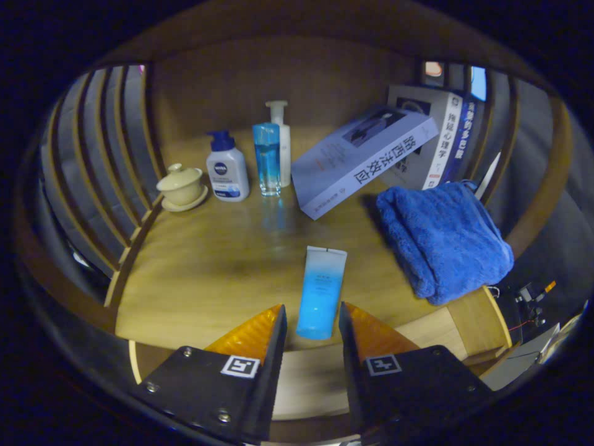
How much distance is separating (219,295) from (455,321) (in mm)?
379

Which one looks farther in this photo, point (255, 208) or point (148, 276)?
point (255, 208)

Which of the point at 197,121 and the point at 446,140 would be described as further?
the point at 197,121

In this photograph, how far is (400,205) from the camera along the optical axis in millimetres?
231

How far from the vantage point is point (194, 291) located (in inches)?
7.91

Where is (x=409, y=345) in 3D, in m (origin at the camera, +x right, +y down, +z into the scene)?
(0.054, 0.069, 0.070)

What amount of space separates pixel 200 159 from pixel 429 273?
43.0cm

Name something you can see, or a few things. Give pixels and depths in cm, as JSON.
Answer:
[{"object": "blue tube", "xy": [320, 291], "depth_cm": 17.9}, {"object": "countertop", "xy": [211, 266], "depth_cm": 23.1}, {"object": "lidded cup", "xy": [182, 185], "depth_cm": 28.6}, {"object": "blue towel", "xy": [443, 238], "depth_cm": 17.9}]

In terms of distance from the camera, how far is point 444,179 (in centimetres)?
26.3

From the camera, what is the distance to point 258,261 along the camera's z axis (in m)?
0.238

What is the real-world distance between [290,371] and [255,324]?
3.58 inches

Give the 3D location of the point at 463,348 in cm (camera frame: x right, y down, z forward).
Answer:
(28.2, 24.9, 18.7)

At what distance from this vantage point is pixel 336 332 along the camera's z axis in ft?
0.536

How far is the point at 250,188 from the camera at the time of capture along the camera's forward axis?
379mm

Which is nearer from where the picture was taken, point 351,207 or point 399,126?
point 399,126

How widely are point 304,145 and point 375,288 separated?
0.326 m

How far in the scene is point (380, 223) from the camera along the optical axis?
28.8 cm

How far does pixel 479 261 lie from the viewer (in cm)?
15.2
